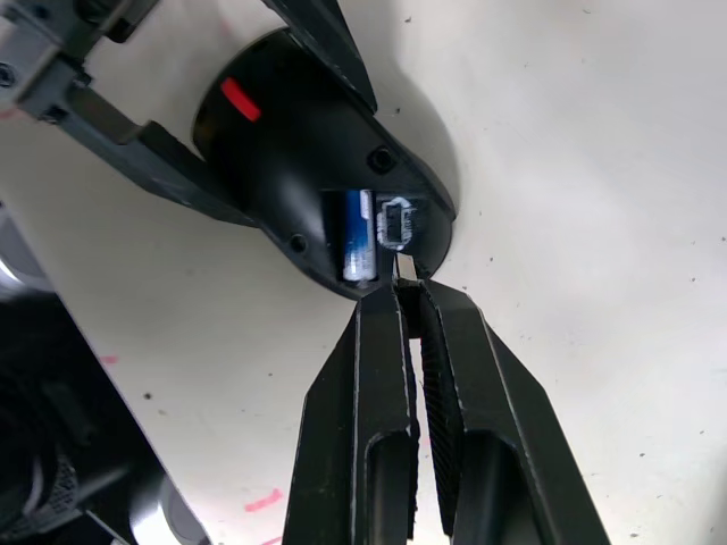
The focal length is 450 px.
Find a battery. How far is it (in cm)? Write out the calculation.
Pixel: (359, 256)
Endpoints: (360, 191), (360, 281)
Span in the image = 281 - 191 = 90 px
Physical span ≈ 3.2 cm
Depth = focal length * physical span / span in the image = 450 * 3.2 / 90 = 16.0 cm
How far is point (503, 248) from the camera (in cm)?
17.4
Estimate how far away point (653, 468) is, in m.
0.182
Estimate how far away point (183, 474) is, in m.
0.215
